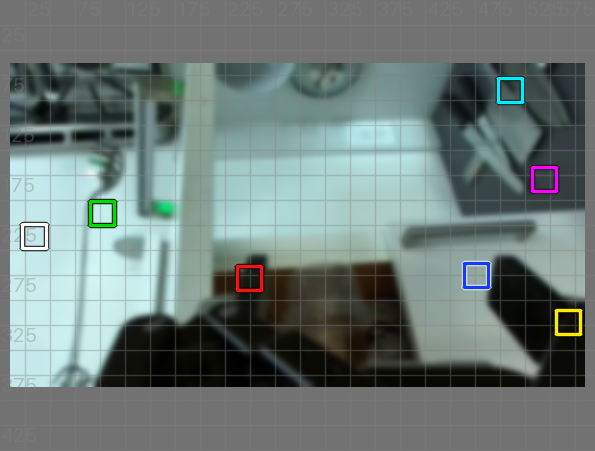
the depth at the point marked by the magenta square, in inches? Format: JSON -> {"estimate_in": 27.4}
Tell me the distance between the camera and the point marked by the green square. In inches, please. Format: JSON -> {"estimate_in": 37.0}
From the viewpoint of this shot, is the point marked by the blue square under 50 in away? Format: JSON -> {"estimate": true}
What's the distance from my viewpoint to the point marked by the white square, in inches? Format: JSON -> {"estimate_in": 35.6}
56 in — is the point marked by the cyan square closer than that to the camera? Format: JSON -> {"estimate": true}
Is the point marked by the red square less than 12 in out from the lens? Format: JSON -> {"estimate": true}
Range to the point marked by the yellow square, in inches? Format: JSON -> {"estimate_in": 4.2}
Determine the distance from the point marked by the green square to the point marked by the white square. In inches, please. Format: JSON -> {"estimate_in": 5.7}
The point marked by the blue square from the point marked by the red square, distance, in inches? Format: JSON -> {"estimate_in": 18.9}
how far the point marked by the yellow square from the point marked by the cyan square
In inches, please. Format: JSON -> {"estimate_in": 30.6}
